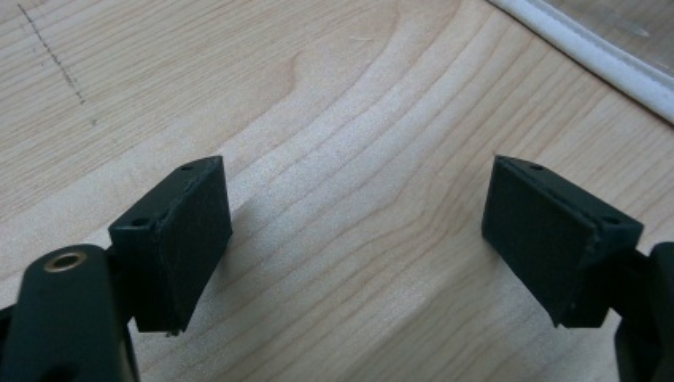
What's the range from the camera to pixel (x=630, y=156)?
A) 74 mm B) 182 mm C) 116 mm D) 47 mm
C
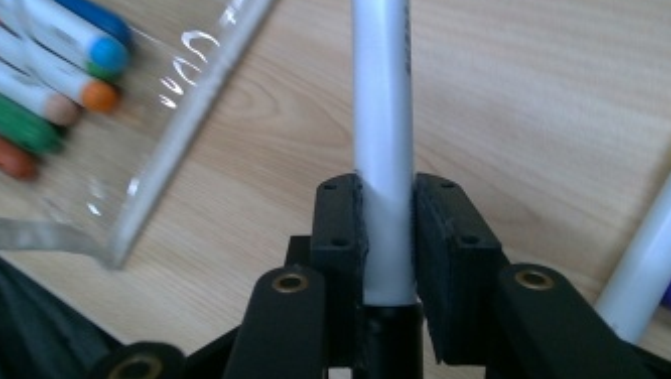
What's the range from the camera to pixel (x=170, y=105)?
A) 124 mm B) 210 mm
B
